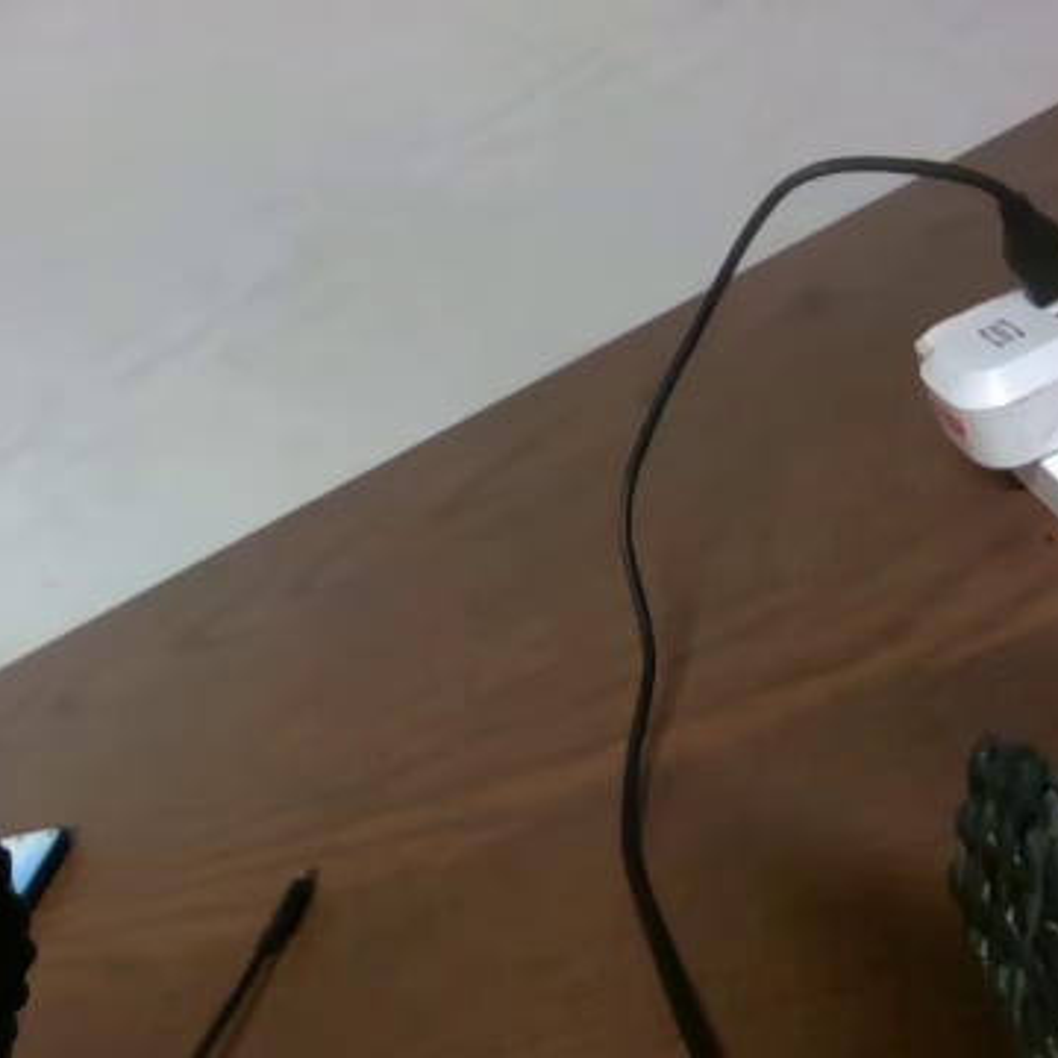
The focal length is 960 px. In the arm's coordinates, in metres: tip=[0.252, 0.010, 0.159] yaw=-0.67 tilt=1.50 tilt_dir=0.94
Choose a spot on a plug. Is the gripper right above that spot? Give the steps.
Plug: pixel (1050, 354)
Spot straight below the gripper: below the picture
Offset right in the picture: about 0.142 m
Offset up in the picture: about 0.203 m
Picture right, in the arm's axes = (cos(yaw), sin(yaw)) = (cos(-0.67), sin(-0.67)) = (0.784, -0.621)
Picture up, in the arm's axes = (-sin(yaw), cos(yaw)) = (0.621, 0.784)
Move = offset right * picture right + offset up * picture up = 0.142 * (0.784, -0.621) + 0.203 * (0.621, 0.784) = (0.237, 0.071) m
Goal = tip + move = (0.252, 0.010) + (0.237, 0.071) = (0.489, 0.081) m
Length of the move = sqrt(0.237^2 + 0.071^2) = 0.247 m
Lined up (within 0.02 m)? 0.247 >= 0.02, so no
